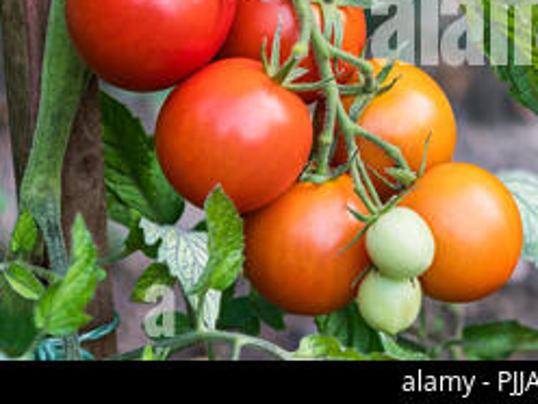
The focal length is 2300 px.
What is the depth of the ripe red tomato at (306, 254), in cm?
82.5
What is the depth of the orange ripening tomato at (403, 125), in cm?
84.6
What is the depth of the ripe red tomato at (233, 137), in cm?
80.7
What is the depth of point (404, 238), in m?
0.810
